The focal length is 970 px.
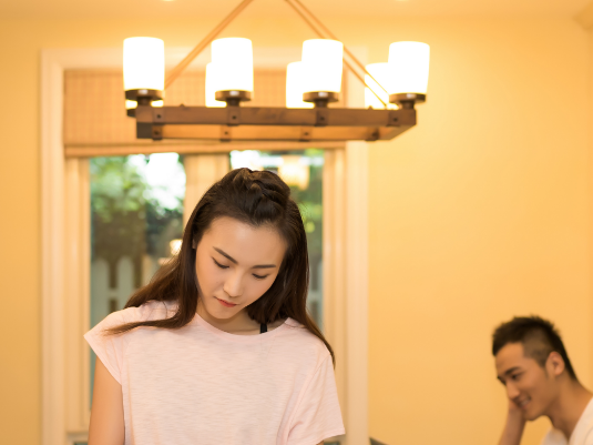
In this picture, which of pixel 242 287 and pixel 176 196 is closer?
pixel 242 287

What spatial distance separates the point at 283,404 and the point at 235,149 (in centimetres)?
245

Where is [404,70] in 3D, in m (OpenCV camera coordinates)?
(0.29, -0.42, 2.72)

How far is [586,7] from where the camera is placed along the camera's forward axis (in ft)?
13.1

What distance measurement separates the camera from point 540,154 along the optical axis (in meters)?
4.12

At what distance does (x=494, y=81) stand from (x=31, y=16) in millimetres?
1937

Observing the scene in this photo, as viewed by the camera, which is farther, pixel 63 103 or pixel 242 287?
pixel 63 103

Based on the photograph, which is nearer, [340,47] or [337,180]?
[340,47]

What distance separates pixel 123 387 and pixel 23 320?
97.9 inches

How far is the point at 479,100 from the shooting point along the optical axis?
4.13m

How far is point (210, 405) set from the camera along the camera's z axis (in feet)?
5.31

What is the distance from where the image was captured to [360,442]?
3.97 m

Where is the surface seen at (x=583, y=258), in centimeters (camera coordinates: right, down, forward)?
(120, 15, 409)

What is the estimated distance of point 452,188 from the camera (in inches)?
161

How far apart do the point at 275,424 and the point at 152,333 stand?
26 centimetres

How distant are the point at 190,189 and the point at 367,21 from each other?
1.02 meters

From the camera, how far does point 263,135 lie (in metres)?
2.90

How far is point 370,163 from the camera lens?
409 centimetres

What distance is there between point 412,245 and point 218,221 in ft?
8.34

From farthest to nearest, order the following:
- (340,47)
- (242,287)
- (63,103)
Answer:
(63,103) > (340,47) > (242,287)

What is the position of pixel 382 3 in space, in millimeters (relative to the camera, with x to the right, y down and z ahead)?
(341, -862, 3939)

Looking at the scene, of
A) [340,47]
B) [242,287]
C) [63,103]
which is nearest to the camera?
[242,287]

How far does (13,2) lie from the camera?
12.6ft
